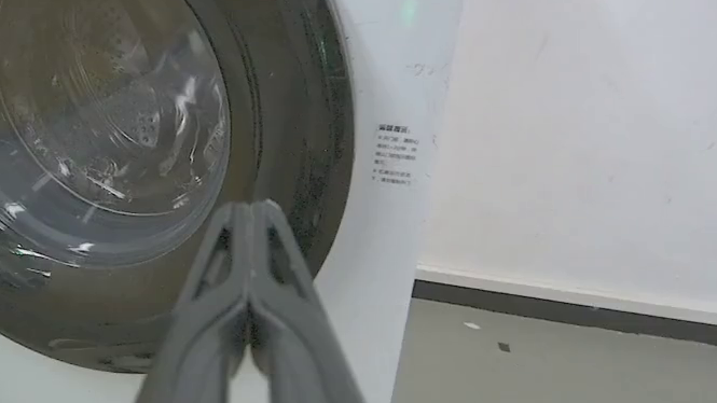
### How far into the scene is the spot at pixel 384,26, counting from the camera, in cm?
About 37.4 cm.

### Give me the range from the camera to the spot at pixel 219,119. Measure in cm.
About 45.4 cm.

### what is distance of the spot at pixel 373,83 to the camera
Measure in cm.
It's 39.0 cm away.

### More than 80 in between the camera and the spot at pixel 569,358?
no

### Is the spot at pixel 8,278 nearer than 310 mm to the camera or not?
no

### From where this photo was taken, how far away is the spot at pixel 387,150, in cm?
About 41.0 cm.

